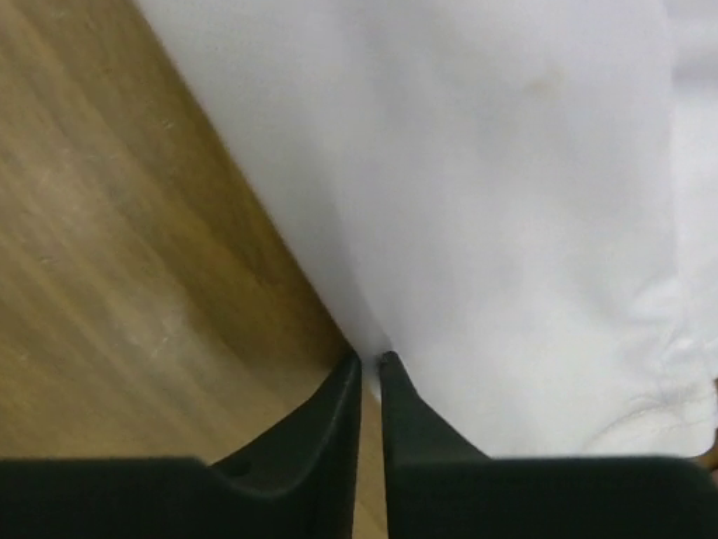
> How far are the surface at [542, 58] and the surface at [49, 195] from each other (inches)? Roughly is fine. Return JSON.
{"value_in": 4}
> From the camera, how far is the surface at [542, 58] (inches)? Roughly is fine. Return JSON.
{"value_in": 5}
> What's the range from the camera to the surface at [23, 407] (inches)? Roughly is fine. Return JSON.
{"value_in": 5}
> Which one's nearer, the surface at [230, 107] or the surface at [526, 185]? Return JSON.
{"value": "surface at [230, 107]"}
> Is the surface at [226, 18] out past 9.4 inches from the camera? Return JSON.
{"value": false}
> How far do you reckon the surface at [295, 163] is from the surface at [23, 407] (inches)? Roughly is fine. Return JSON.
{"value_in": 4}
